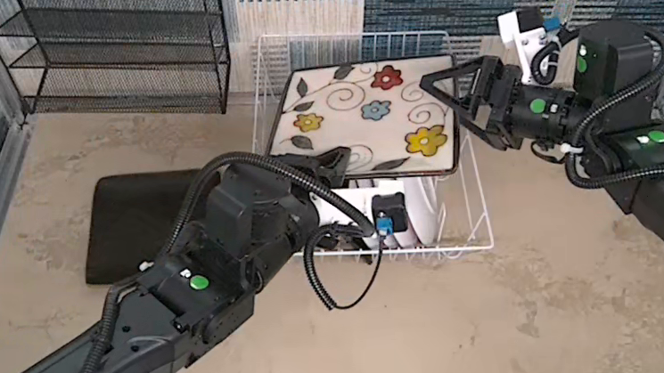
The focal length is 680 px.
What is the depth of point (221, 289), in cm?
57.0
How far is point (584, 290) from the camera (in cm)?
98.1
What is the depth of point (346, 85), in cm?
83.4
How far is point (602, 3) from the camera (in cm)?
112.7
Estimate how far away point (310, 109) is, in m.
0.819
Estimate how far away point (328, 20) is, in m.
1.144
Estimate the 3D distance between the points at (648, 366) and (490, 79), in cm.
50.0
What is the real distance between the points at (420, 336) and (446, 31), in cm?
52.6
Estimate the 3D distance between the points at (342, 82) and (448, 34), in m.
0.395
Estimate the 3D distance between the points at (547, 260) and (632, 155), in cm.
46.2
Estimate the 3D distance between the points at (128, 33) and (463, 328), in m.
0.730
